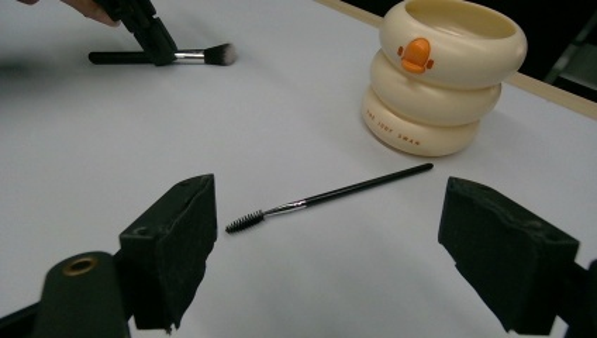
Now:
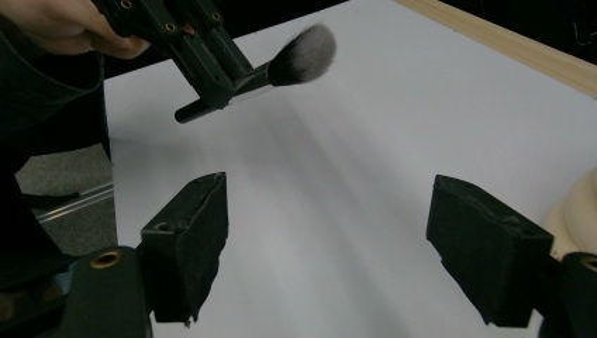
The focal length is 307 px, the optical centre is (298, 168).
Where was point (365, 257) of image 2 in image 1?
[222, 143]
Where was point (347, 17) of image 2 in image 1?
out of view
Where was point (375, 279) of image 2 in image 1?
[231, 157]
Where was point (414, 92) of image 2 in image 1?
[266, 32]
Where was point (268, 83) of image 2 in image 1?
moved
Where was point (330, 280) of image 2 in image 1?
[187, 165]
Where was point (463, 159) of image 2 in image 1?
[307, 74]
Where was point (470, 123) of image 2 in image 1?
[312, 51]
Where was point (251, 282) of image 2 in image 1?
[100, 178]
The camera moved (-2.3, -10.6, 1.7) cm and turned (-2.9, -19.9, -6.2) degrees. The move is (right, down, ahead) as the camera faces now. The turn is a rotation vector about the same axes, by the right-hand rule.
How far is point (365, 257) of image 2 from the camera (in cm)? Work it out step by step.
Same point in image 1: (222, 143)
Lens distortion: small
Corrected for the turn = (222, 143) rotated by (2.9, 19.9, 6.2) degrees = (334, 126)
Disparity in y = 126 - 257 = -131 px
Pixels from centre = 126 - 168 = -42 px
Depth = (focal length * move down - pixels from centre * move ahead) / disparity = (307 * (-10.6) - (-42) * 1.7) / (-131) = (-3254.2 - (-71.4)) / (-131) = -3182.8 / (-131) = 24.3 cm
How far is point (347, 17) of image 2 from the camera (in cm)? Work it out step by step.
Same point in image 1: out of view, so can't triangulate
Depth by eye ~ 52.1 cm
